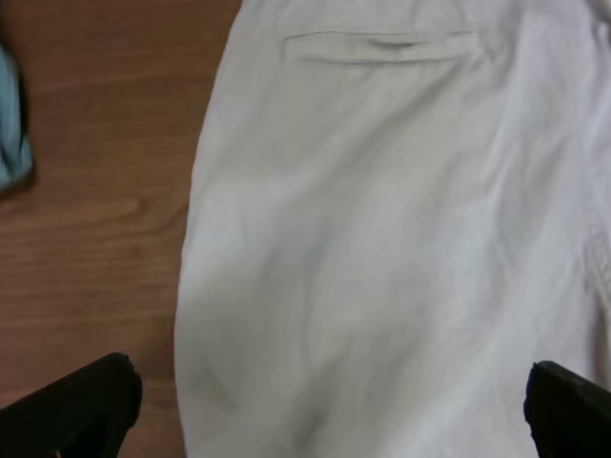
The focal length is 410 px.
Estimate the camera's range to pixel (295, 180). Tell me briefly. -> The z-distance from the camera to pixel (295, 180) is 29.2cm.
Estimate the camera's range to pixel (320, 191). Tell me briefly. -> The z-distance from the camera to pixel (320, 191) is 29.0cm.
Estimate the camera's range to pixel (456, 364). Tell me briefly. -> The z-distance from the camera to pixel (456, 364) is 26.8cm.
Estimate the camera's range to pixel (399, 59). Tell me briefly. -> The z-distance from the camera to pixel (399, 59) is 30.2cm.
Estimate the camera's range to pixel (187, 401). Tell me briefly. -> The z-distance from the camera to pixel (187, 401) is 27.3cm.
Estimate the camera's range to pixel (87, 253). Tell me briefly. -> The z-distance from the camera to pixel (87, 253) is 29.2cm.
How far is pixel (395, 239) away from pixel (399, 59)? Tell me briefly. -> The distance from pixel (395, 239) to pixel (399, 59) is 13.5cm.
